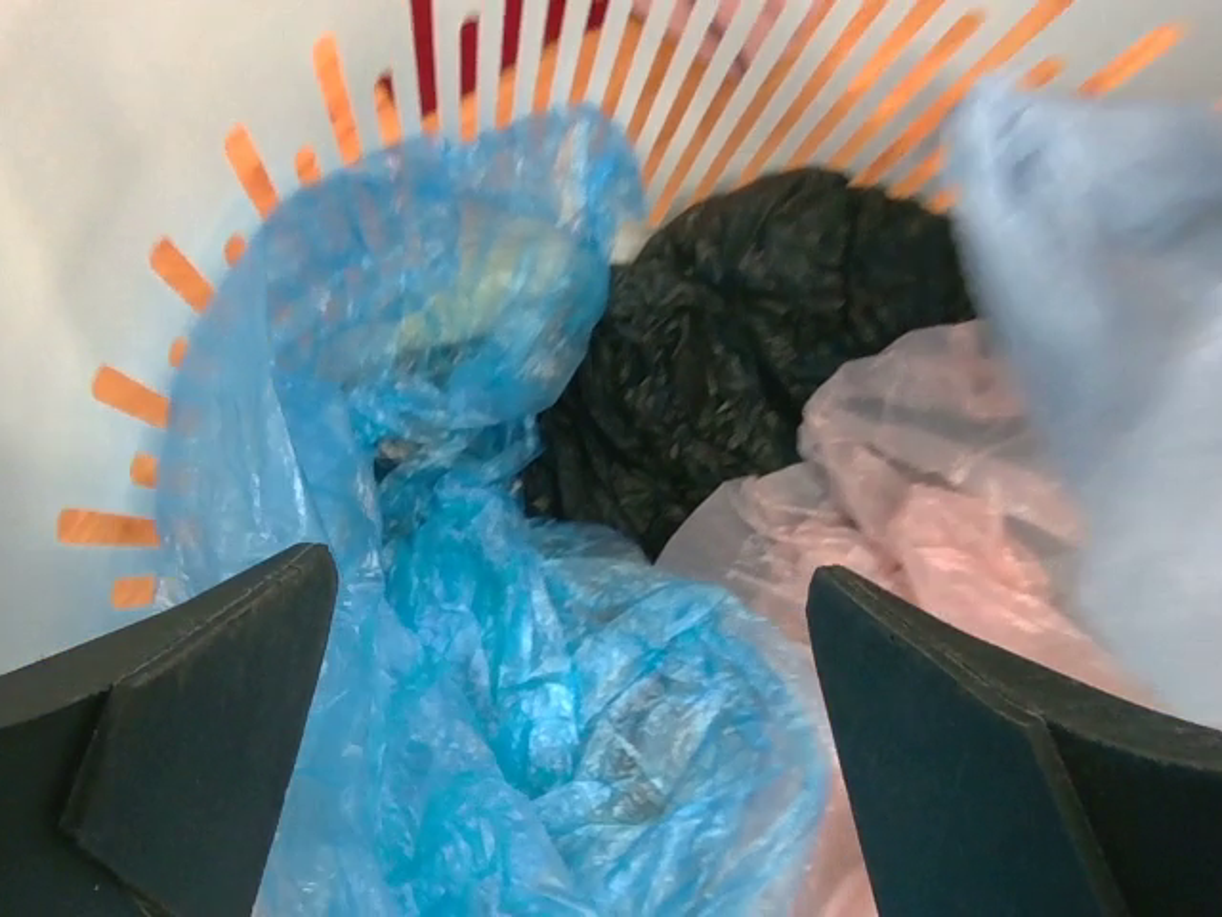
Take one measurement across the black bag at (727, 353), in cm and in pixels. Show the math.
Real span ≈ 10.0 cm
Edge pixels: (642, 250), (797, 438)
Span in the image = √((797 - 642)² + (438 - 250)²) = 244 px
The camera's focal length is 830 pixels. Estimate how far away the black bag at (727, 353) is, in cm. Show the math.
Distance from the camera = focal length · real span / span in the image = 830 · 10.0 / 244 = 34.0 cm
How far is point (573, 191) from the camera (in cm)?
26.7
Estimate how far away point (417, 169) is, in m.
0.218
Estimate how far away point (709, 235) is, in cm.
32.4
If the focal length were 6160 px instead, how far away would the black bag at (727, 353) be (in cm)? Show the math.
Distance from the camera = focal length · real span / span in the image = 6160 · 10.0 / 244 = 252.5 cm
